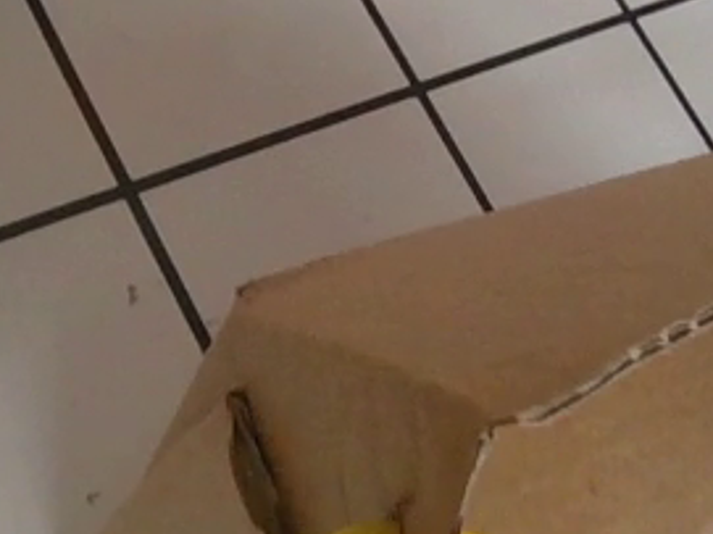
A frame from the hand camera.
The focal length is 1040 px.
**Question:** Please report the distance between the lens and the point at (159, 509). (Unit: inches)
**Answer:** 6.0 in.

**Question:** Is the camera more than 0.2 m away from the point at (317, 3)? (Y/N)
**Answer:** Y

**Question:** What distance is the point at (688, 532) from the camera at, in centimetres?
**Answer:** About 14.5 cm.

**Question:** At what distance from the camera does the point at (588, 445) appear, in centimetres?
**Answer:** Approximately 14.4 cm.

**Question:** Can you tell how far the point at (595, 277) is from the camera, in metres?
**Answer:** It's 0.102 m away.

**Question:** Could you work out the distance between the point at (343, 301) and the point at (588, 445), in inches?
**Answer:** That's roughly 2.1 in.

